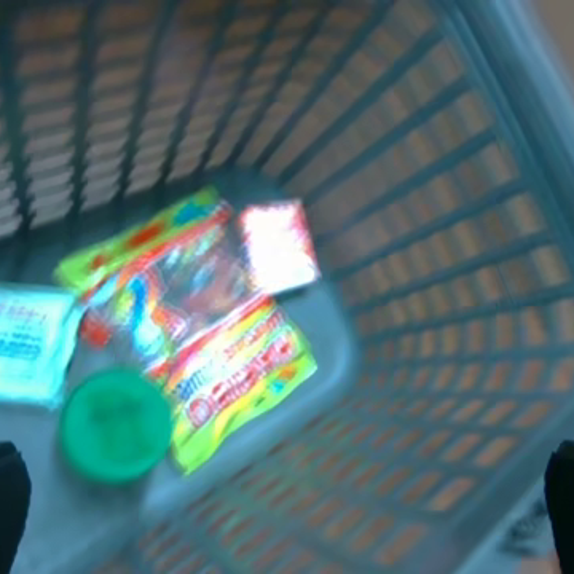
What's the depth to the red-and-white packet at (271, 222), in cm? approx. 44.8 cm
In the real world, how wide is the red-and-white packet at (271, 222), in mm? approx. 59 mm
